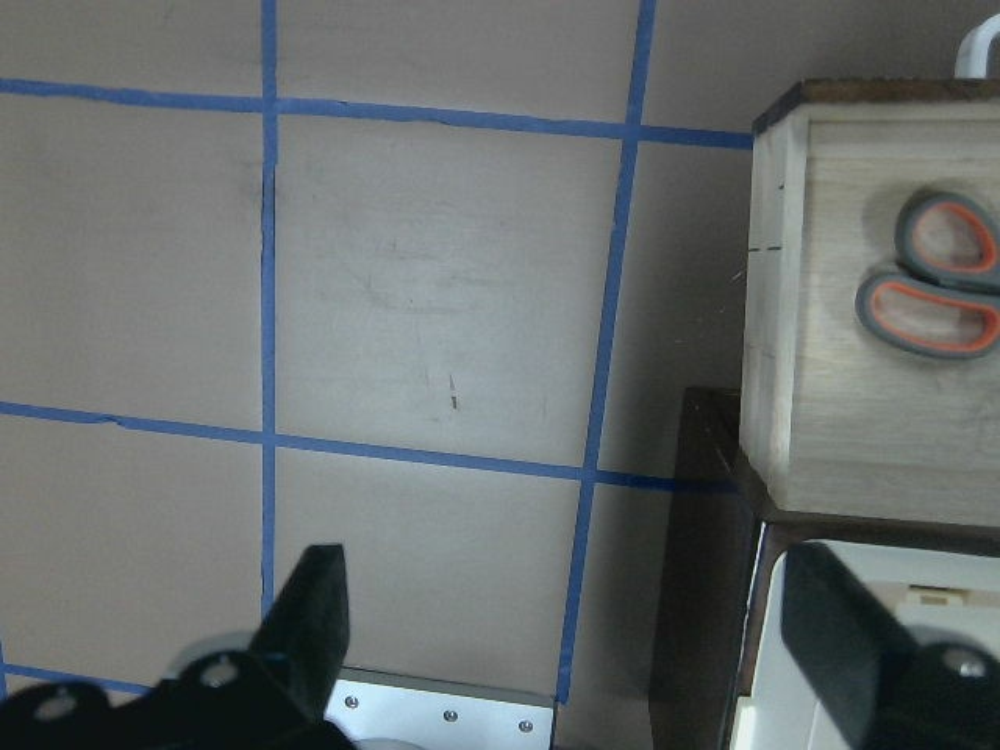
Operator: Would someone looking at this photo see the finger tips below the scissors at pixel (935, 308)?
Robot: Yes.
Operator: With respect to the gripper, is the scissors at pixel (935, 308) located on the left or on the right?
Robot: right
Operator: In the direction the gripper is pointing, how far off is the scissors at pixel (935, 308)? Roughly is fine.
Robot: About 22 centimetres.
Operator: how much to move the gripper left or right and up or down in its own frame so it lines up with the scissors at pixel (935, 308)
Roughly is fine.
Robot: 19 centimetres to the right, 3 centimetres up.
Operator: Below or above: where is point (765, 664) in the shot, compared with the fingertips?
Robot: Below.
